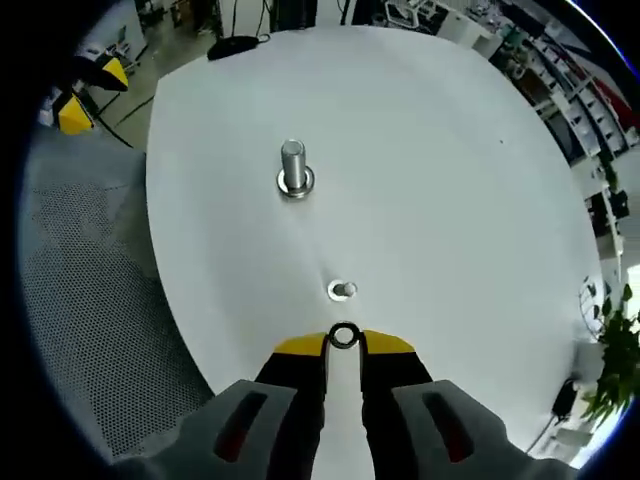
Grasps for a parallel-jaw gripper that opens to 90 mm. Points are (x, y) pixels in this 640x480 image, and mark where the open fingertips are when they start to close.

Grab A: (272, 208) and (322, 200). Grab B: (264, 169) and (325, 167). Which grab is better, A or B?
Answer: B

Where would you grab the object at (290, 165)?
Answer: [[271, 171], [317, 167]]

